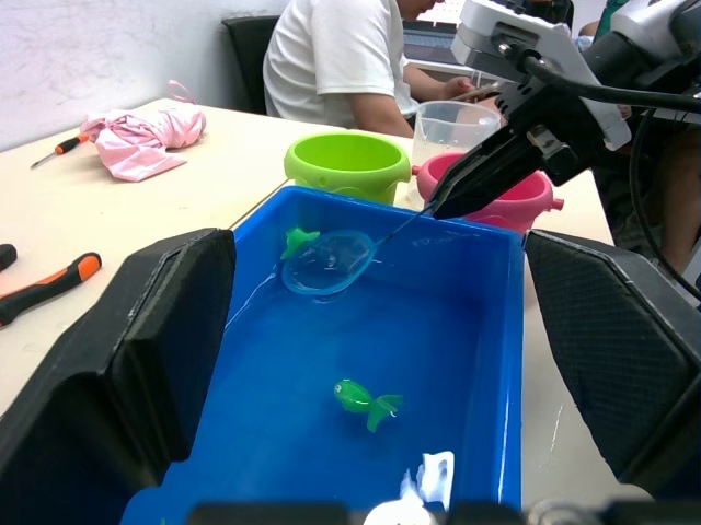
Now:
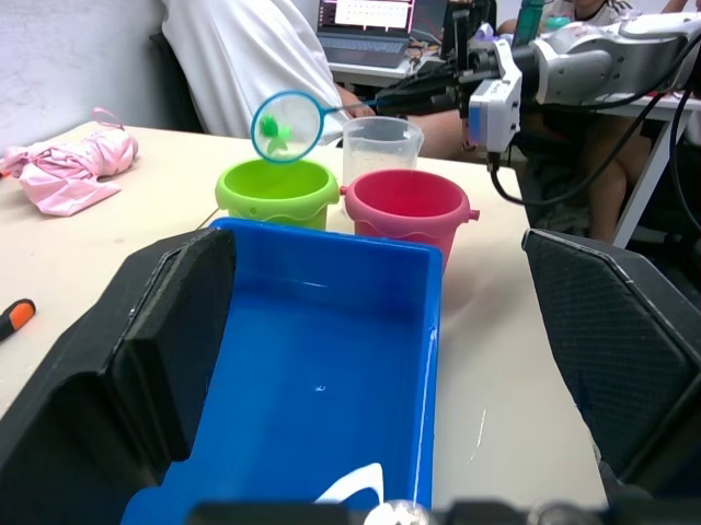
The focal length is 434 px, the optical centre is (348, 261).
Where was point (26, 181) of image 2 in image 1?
[102, 144]
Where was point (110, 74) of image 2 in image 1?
[184, 54]
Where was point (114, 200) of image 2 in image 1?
[180, 171]
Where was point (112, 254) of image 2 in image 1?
[175, 220]
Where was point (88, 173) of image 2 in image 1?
[158, 142]
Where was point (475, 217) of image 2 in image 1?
[559, 206]
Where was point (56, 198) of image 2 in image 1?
[127, 163]
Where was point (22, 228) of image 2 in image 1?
[94, 189]
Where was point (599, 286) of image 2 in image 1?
on the gripper
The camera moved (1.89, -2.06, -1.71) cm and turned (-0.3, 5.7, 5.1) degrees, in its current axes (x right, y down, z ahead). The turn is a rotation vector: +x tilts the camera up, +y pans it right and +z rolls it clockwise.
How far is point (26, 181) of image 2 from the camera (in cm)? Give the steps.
In image 1: (102, 144)
Lens distortion: small
With the camera's turn undone = (102, 144) rotated by (0.3, -5.7, -5.1) degrees = (30, 160)
Shift in y = 160 - 181 = -21 px
Pixels from centre = 160 - 261 = -101 px
Depth = (focal length · move down - pixels from centre · move ahead) / shift = (434 · (-2.06) - (-101) · (-1.71)) / (-21) = (-894.04 - 172.71) / (-21) = -1066.75 / (-21) = 50.8 cm
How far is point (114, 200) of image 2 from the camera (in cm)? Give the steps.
In image 1: (180, 171)
Lens distortion: small
With the camera's turn undone = (180, 171) rotated by (0.3, -5.7, -5.1) degrees = (120, 182)
Shift in y = 182 - 200 = -18 px
Pixels from centre = 182 - 261 = -79 px
Depth = (focal length · move down - pixels from centre · move ahead) / shift = (434 · (-2.06) - (-79) · (-1.71)) / (-18) = (-894.04 - 135.09) / (-18) = -1029.13 / (-18) = 57.2 cm
